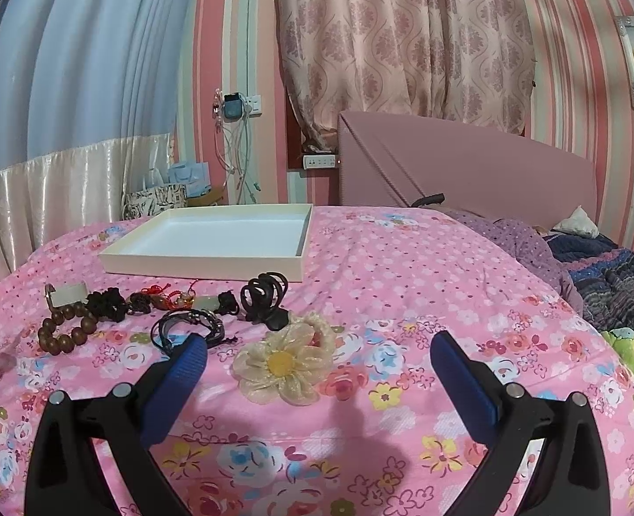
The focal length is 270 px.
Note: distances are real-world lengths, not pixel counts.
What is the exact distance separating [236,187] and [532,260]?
4.119ft

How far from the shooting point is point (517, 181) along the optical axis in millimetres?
1115

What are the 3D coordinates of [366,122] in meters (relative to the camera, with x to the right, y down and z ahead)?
(0.211, -0.572, 1.038)

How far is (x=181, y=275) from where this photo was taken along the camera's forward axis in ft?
1.062

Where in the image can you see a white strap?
(68, 295)

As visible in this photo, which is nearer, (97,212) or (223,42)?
(97,212)

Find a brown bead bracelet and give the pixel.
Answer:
(63, 330)

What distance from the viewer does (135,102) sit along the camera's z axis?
0.673 m

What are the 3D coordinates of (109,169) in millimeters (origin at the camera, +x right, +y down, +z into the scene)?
(-622, -262, 606)

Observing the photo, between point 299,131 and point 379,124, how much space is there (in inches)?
13.83

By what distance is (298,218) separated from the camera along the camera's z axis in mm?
533

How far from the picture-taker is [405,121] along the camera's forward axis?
3.434 feet

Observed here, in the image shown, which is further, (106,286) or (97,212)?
(97,212)

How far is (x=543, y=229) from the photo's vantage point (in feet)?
3.734

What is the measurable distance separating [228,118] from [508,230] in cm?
124.6

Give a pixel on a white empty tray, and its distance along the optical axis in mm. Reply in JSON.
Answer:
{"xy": [193, 266], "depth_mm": 317}

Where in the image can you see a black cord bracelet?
(189, 318)

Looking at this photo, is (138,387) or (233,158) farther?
(233,158)

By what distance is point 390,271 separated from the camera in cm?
33.5

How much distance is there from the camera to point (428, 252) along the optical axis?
0.381 m

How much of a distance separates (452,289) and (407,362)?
13.6cm

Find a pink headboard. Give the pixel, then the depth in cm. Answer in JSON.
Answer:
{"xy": [470, 171], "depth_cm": 109.9}

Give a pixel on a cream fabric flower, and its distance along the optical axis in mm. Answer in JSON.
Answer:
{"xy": [283, 361], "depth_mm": 178}
